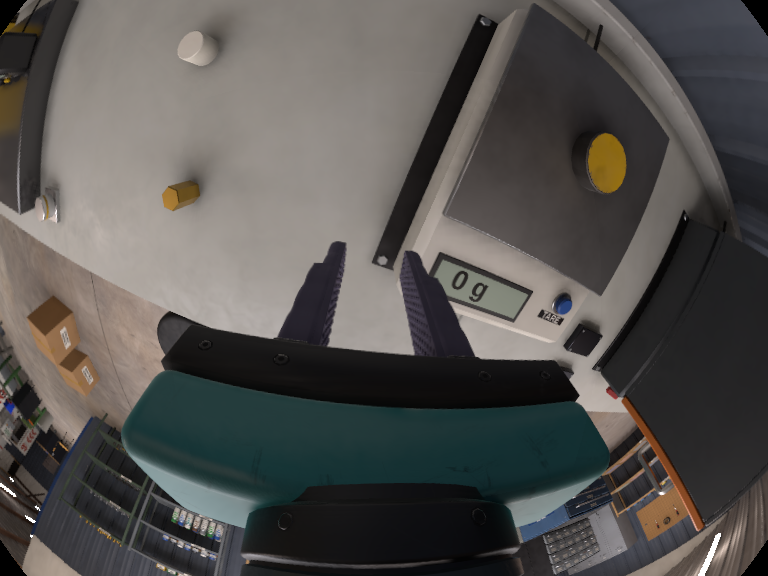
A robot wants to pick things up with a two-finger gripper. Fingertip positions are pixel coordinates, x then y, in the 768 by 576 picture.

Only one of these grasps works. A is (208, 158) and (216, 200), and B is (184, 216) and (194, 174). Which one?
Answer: B

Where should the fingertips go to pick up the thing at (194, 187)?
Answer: [[181, 174], [189, 212]]

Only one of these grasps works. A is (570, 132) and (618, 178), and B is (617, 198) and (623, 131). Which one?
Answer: A

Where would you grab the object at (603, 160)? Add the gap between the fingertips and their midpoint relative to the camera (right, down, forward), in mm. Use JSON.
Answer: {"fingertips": [[592, 201], [594, 120]], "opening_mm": 85, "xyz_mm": [212, -128, 201]}

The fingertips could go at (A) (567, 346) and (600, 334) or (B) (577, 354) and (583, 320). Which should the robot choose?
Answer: B

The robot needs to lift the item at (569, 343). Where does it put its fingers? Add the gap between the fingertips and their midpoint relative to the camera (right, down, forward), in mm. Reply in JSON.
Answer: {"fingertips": [[570, 355], [594, 321]], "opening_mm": 85, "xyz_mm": [387, 99, 437]}

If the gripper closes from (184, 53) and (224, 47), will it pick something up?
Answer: Yes

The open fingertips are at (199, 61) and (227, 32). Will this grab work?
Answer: No

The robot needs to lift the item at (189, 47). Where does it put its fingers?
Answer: [[190, 71], [217, 31]]

